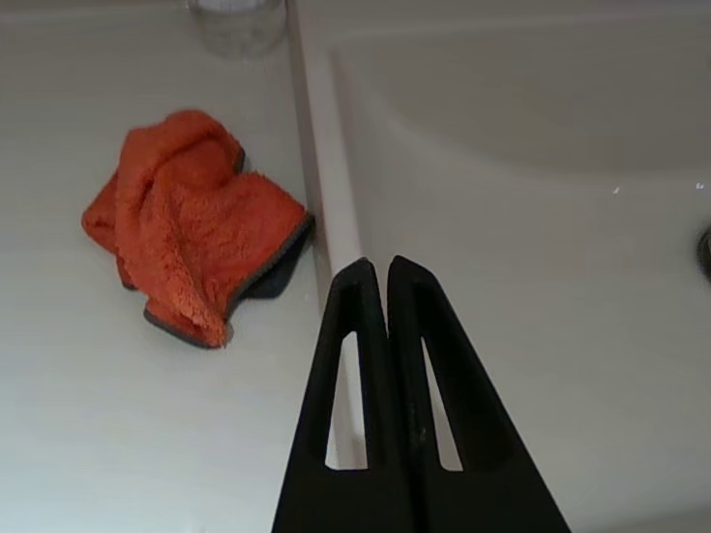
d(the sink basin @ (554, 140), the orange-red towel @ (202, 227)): 27 cm.
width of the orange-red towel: 10 cm.
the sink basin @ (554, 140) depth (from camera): 45 cm.
